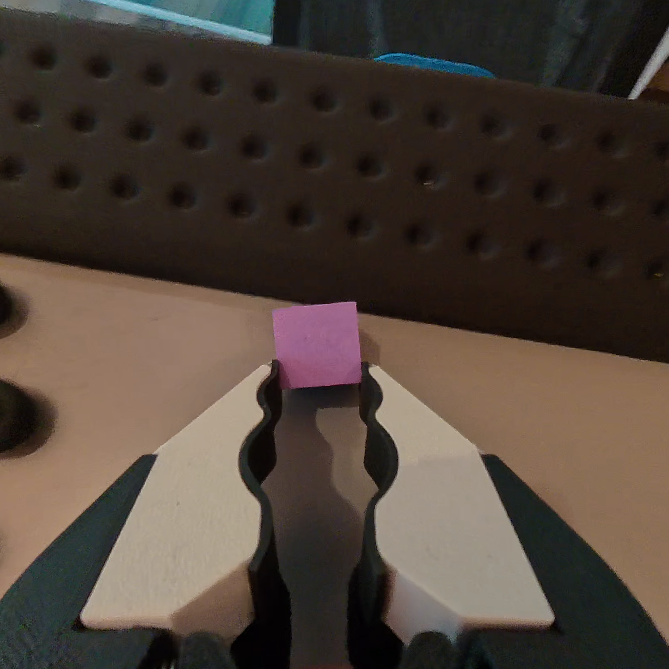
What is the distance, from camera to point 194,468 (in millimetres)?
84

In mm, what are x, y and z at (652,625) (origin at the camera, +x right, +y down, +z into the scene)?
(45, 42, 57)

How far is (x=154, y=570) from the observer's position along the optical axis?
0.062 m

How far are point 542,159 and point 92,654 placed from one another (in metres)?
0.195

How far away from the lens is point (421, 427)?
10.0cm

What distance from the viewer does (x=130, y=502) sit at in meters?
0.075

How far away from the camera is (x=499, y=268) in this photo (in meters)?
0.163

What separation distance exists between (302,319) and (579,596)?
0.098 m

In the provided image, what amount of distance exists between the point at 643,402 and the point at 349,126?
150 mm

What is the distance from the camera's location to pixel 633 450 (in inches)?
6.14

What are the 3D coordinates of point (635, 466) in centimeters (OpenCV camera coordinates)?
(10.7, 4.9, 15.3)

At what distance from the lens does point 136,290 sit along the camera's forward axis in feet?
0.575

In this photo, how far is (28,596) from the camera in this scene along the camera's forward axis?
2.26 inches

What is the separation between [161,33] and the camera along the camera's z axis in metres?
0.190

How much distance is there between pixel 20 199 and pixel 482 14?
60.4 centimetres

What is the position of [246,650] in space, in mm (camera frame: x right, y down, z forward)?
(-27, 98, 119)
